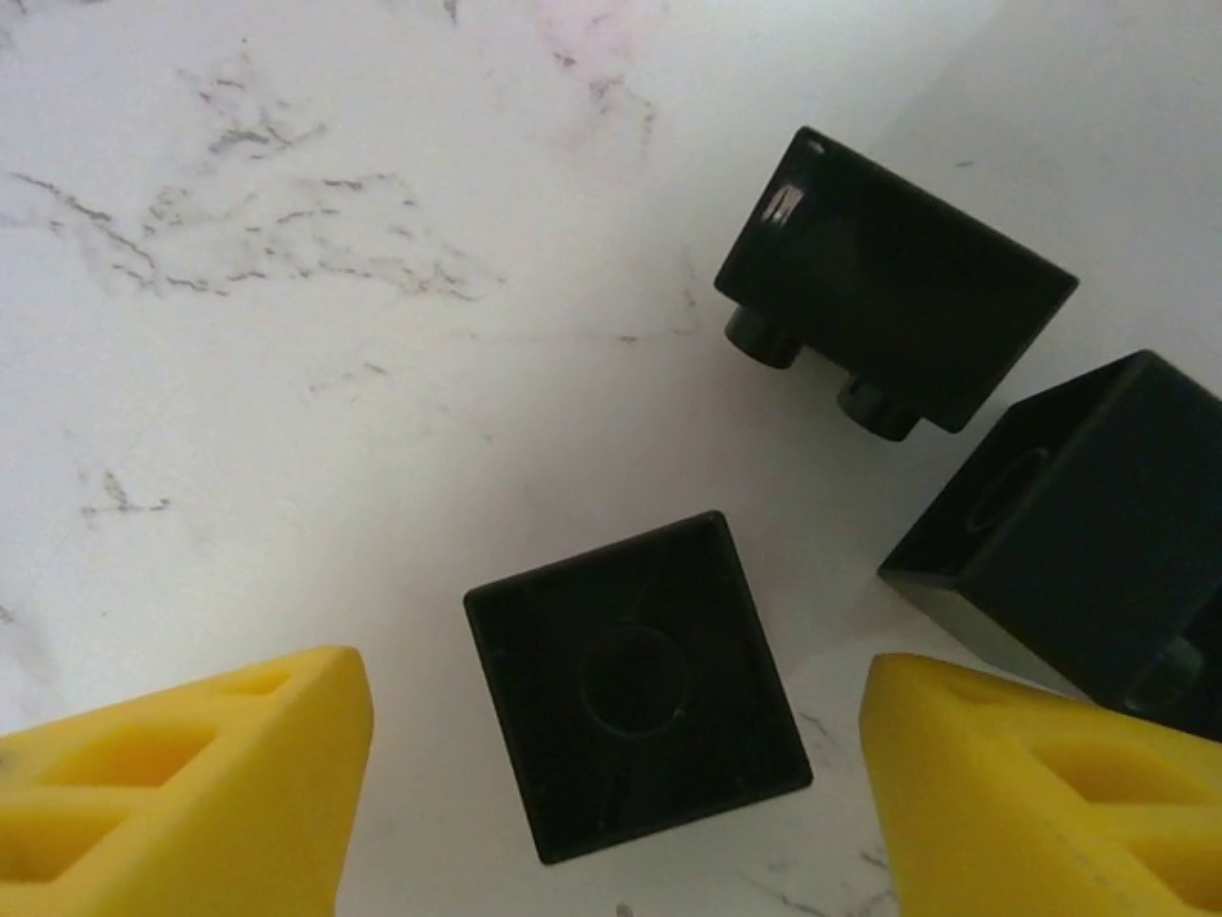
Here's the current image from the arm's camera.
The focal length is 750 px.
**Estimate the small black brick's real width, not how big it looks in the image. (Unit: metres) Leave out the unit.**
0.031

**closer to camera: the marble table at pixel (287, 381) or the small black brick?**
small black brick

